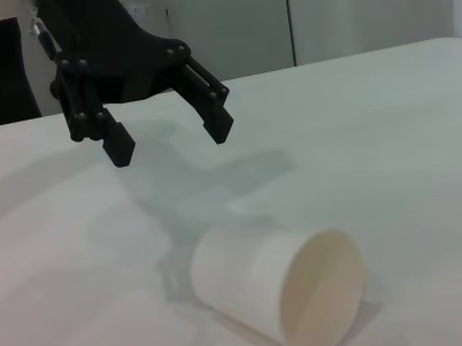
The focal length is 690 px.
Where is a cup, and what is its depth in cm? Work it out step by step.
Pixel: (278, 300)
Opposite edges: (195, 292), (361, 296)
Span in pixels = √((361 − 195)² + (296 − 292)²) = 166 px
Actual span ≈ 10.3 cm
Depth = focal length × actual span / span in pixels = 690 × 10.3 / 166 = 42.8 cm
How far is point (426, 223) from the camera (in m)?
0.512
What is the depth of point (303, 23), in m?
1.699
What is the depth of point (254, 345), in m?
0.408
